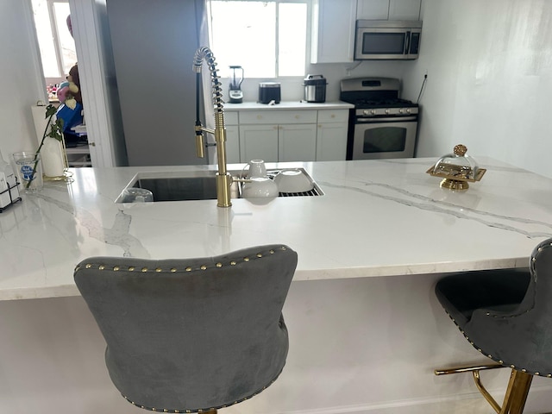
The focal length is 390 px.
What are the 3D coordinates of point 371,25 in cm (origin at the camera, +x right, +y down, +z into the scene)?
(100, -190, 409)

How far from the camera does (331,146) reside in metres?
4.27

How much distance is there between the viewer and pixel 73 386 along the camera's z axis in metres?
1.47

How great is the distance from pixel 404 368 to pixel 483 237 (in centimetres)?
75

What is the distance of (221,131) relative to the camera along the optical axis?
4.47ft

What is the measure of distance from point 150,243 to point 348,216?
639 millimetres

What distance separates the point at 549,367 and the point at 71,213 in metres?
1.51

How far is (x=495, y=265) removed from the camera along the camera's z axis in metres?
1.04

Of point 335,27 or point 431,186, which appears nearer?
point 431,186

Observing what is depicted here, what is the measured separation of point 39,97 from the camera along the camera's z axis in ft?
5.85

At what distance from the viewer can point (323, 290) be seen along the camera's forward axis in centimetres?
144

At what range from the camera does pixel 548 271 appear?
2.98 feet

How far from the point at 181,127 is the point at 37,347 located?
2038 millimetres

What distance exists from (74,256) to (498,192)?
60.0 inches

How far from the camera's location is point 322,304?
4.80 feet

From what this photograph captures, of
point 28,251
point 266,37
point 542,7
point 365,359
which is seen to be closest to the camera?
point 28,251

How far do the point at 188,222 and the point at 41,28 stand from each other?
5.55 m

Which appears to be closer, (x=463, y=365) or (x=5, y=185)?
(x=5, y=185)

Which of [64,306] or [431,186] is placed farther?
[431,186]

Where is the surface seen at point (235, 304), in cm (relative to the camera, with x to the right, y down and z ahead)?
(-8, 19, 77)

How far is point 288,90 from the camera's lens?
4.66 m

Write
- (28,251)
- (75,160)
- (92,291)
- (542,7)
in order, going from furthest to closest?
(75,160), (542,7), (28,251), (92,291)

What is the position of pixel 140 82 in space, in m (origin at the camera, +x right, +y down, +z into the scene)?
(-1.00, -0.92, 2.88)
